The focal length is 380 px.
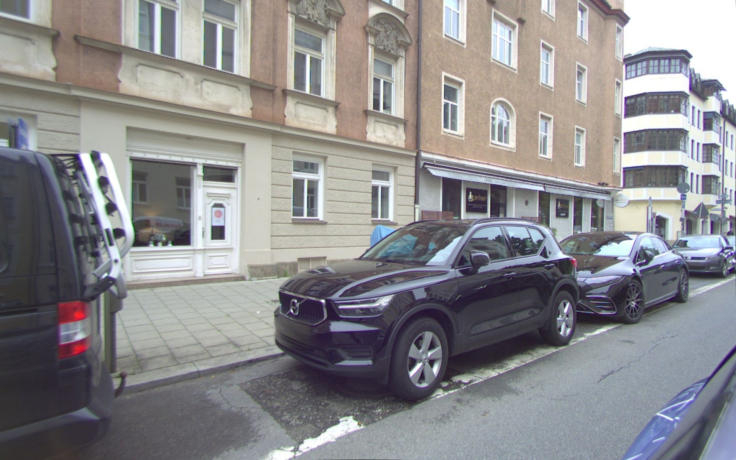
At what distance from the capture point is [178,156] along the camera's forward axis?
338 inches

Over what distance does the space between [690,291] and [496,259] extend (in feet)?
27.6

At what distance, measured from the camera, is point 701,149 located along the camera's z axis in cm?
3837

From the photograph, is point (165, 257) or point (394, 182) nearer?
point (165, 257)

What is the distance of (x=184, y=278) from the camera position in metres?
8.73

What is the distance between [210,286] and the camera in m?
8.23

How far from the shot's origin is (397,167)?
12539 millimetres

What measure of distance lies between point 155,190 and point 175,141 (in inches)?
211

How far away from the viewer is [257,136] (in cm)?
946

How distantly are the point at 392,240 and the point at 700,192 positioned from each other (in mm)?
47323

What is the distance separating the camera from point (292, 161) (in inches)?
487

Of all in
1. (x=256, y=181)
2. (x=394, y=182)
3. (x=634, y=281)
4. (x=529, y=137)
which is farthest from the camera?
(x=529, y=137)

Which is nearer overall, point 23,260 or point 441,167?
point 23,260

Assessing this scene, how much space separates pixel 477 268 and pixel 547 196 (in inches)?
677

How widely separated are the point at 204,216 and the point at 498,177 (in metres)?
11.4

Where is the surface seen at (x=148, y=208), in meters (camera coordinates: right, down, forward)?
(-7.25, -0.56, 12.90)

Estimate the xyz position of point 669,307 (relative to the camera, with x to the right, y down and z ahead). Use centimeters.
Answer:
(603, 155, 749)

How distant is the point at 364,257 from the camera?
4761mm

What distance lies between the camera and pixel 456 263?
12.6ft

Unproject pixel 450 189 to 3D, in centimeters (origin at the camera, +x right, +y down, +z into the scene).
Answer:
(345, -137, 1502)

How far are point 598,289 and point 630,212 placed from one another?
36364 millimetres

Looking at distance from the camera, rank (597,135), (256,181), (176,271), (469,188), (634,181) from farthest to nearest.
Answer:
1. (634,181)
2. (597,135)
3. (469,188)
4. (256,181)
5. (176,271)
